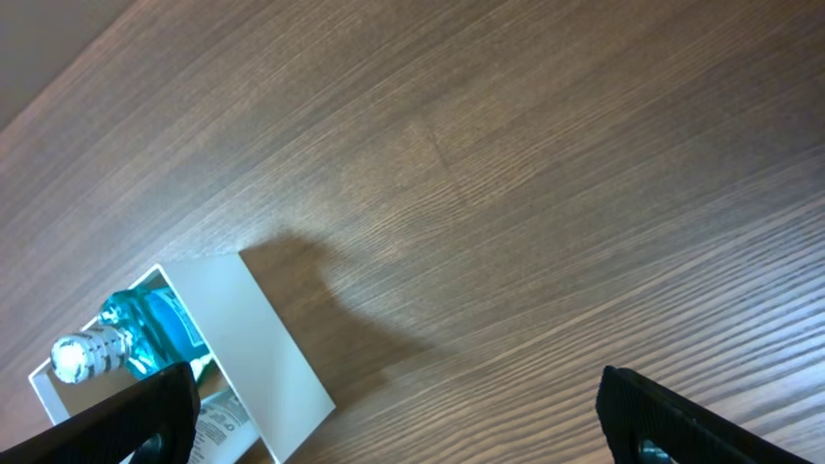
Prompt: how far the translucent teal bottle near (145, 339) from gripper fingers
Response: The gap is 11.3 inches.

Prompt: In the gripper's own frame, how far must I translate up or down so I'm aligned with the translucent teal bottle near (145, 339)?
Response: The gripper should go 5.0 inches down.

